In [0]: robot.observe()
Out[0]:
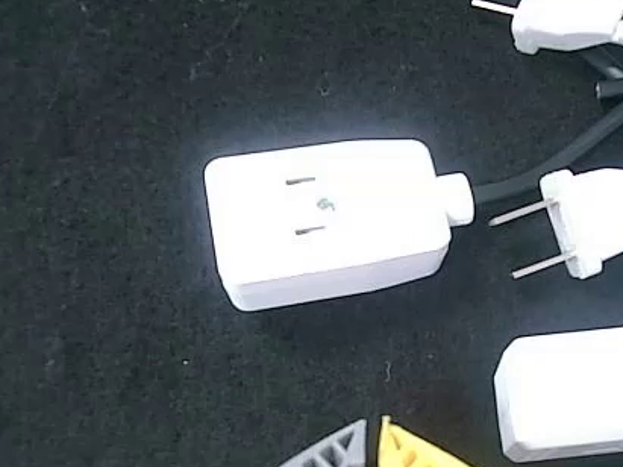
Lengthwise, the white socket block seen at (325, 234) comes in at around 5.6 cm.
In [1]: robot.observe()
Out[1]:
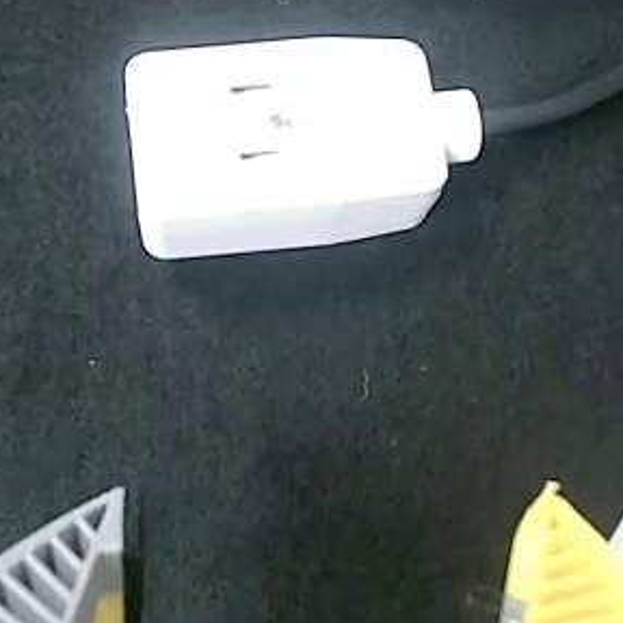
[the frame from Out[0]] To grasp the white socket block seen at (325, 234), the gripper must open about 3.3 cm.
